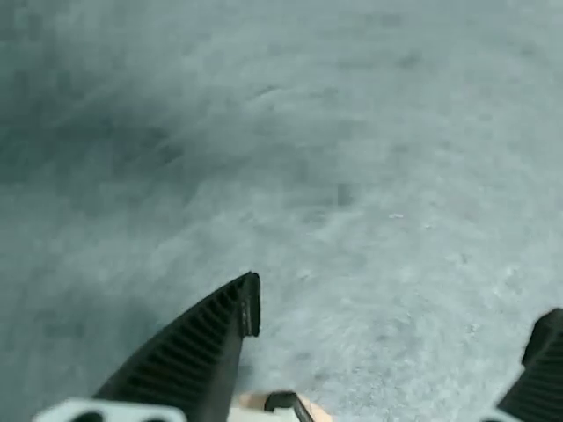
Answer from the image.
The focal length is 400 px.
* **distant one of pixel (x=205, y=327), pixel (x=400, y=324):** Pixel (x=400, y=324)
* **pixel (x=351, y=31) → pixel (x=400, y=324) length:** 14.2cm
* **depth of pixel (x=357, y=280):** 19.7cm
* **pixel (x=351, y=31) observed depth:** 17.3cm
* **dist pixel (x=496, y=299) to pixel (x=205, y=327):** 16.2cm
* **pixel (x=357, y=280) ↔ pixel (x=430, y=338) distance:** 5.0cm
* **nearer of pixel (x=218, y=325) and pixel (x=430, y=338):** Pixel (x=218, y=325)
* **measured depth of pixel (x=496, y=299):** 20.2cm
